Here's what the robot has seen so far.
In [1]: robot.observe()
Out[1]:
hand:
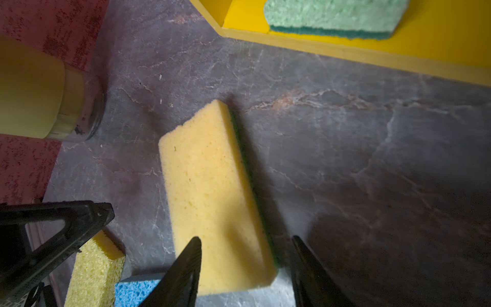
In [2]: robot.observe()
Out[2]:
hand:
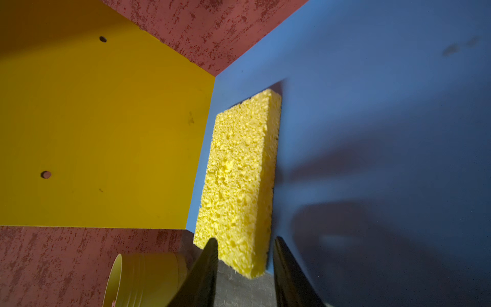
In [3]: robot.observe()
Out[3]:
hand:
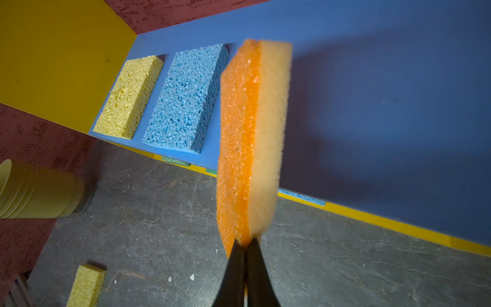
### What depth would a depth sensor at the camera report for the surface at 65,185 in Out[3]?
423 millimetres

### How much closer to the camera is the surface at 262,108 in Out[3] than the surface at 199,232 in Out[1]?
49 millimetres

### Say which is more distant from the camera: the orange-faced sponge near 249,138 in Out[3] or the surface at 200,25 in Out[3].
the surface at 200,25 in Out[3]

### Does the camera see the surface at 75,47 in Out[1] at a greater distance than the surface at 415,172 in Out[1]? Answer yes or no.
yes

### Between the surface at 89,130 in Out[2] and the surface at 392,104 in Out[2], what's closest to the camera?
the surface at 392,104 in Out[2]

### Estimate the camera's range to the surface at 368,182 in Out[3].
111 millimetres

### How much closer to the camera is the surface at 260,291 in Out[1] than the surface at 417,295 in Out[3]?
68 millimetres

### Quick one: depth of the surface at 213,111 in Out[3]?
187 millimetres

